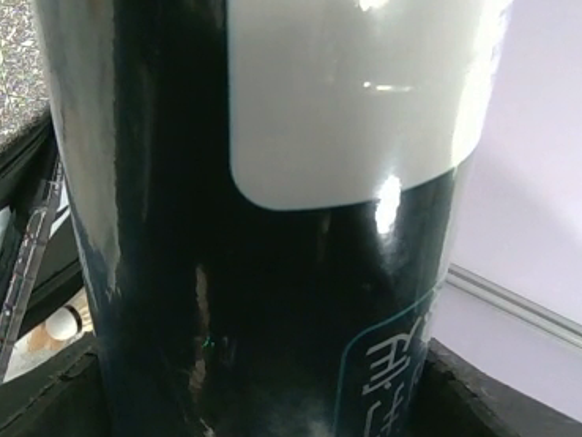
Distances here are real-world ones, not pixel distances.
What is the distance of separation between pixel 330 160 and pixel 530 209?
842 mm

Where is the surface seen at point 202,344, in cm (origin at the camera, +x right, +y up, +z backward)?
(-1.2, -1.7, -8.0)

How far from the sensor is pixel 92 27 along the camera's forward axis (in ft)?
0.21

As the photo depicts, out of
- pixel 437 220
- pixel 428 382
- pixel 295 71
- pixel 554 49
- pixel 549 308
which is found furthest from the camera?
pixel 549 308

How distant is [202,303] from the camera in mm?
77

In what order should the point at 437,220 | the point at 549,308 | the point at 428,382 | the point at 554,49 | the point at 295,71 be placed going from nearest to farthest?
the point at 295,71 → the point at 437,220 → the point at 428,382 → the point at 554,49 → the point at 549,308

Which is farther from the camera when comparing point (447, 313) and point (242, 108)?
point (447, 313)

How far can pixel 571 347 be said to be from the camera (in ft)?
3.33

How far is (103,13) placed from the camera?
0.202 feet

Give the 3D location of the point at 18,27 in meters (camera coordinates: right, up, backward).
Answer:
(-0.141, 0.099, -0.317)

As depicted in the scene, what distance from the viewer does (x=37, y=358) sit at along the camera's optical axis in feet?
1.71

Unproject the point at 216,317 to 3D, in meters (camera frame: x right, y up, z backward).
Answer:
(-0.009, -0.013, -0.077)

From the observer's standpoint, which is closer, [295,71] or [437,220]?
[295,71]

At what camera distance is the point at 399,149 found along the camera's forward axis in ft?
0.23

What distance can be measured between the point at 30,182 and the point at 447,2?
0.35 m

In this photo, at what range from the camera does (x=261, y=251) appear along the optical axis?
7.2 cm

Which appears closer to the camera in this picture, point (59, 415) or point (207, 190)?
point (207, 190)

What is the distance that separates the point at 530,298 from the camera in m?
1.02

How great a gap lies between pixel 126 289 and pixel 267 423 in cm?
2.8

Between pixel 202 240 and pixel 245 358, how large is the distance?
0.062 ft

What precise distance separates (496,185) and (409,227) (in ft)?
2.65

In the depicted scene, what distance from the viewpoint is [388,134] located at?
0.223 ft

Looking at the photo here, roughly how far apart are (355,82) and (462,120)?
1.9cm
